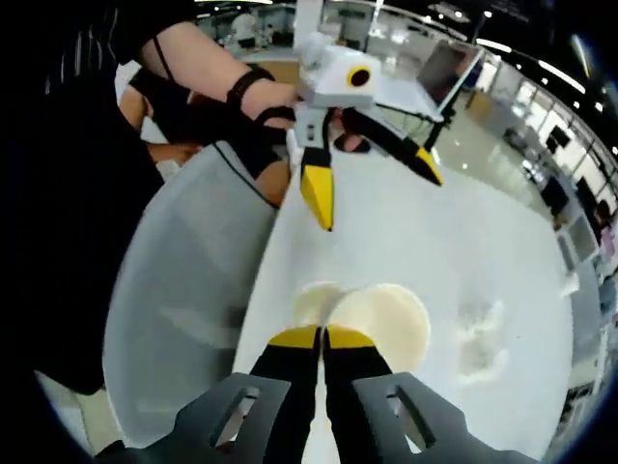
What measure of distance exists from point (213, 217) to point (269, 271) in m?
0.12

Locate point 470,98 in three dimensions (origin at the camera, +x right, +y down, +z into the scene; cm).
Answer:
(359.0, -326.7, 302.2)

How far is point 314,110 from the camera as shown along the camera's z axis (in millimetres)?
171

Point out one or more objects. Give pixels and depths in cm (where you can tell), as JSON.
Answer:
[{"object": "held cup", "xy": [381, 324]}, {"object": "desk", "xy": [463, 251], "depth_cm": 36.7}]

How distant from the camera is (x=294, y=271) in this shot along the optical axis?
12.49 inches

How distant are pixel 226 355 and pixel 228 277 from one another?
134mm

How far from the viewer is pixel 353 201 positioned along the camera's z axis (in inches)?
15.89

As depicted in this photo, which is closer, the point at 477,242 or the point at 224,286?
the point at 224,286

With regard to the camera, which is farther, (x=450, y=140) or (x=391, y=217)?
(x=450, y=140)

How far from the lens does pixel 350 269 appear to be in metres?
0.33

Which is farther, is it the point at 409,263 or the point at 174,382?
the point at 409,263

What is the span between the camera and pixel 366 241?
1.174ft

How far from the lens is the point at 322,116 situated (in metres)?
0.17

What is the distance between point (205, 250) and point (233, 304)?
10.2cm

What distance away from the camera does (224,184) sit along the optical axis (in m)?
0.27

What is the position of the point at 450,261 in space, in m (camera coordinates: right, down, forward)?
(0.263, 0.052, 0.350)

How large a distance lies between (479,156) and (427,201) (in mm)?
3158

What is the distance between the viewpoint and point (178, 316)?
209 millimetres
